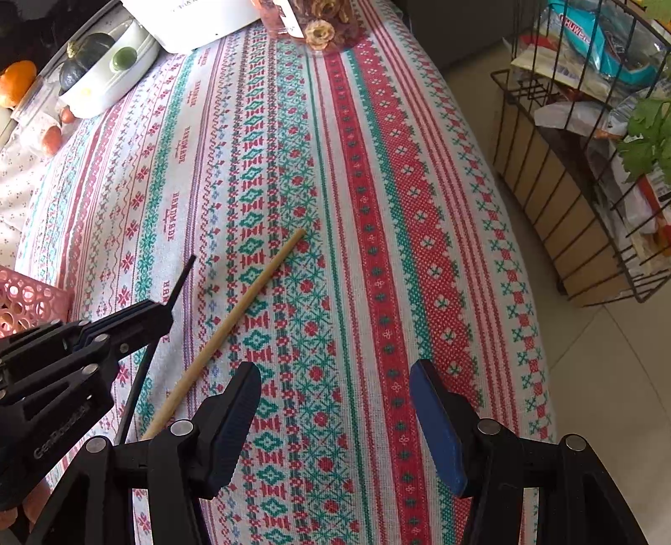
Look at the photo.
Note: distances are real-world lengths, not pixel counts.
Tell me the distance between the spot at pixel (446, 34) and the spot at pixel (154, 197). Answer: approx 580 mm
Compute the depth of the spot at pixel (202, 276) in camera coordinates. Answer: The depth is 180 mm.
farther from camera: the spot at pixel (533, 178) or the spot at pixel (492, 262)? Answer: It's the spot at pixel (533, 178).
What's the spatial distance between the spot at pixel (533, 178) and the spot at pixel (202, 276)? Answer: approx 386 mm
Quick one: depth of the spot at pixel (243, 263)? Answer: Depth: 174 mm.
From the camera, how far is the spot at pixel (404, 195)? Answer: Approximately 157 mm.
